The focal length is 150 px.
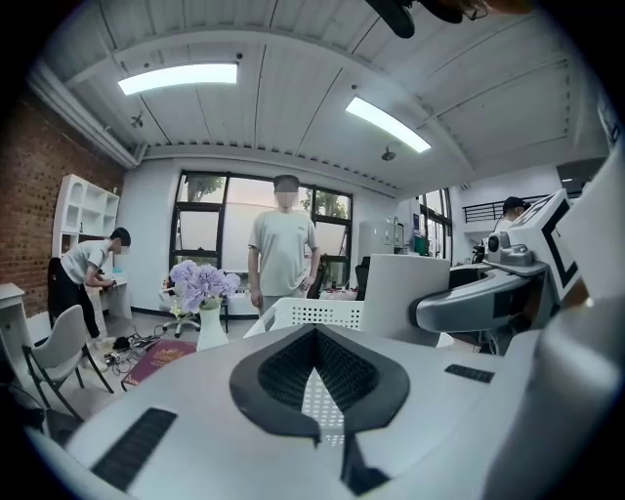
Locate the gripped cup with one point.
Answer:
(402, 298)

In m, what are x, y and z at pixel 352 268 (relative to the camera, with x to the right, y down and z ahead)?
(0.860, 0.333, 3.116)

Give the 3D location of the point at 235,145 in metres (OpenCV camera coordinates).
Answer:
(-1.264, -1.789, 1.968)

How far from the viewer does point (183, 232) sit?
2.127m

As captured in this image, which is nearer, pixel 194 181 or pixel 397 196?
pixel 194 181

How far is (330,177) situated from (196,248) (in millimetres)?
2826

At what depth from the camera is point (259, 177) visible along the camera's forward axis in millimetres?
2530

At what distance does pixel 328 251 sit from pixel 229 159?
257.4 centimetres

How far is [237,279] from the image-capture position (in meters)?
0.350

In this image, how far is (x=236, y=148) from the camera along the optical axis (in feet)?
6.574

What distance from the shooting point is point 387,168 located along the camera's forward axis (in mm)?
2456

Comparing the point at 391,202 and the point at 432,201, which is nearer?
the point at 391,202

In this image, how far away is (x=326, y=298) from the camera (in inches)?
100.29

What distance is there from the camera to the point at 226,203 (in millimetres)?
2327

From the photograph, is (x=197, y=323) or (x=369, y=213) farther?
(x=369, y=213)

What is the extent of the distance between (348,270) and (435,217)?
4.357 meters

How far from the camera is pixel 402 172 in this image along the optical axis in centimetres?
247.0

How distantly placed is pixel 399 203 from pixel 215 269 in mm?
4291
